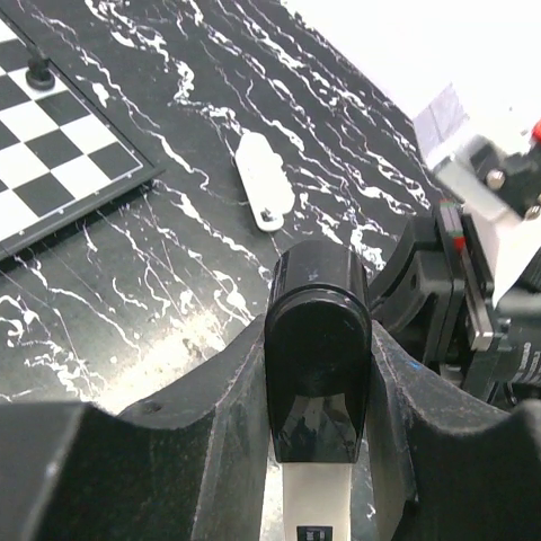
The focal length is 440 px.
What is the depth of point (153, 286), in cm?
40.6
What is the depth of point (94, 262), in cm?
39.3
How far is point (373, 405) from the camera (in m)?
0.111
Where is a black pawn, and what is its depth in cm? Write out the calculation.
Position in the image: (41, 78)
Endpoints: (40, 51), (40, 90)
Span in pixels = 90 − 51 = 39 px
Actual span ≈ 3.7 cm
Distance from the camera = focal length × actual span / span in pixels = 440 × 3.7 / 39 = 41.7 cm
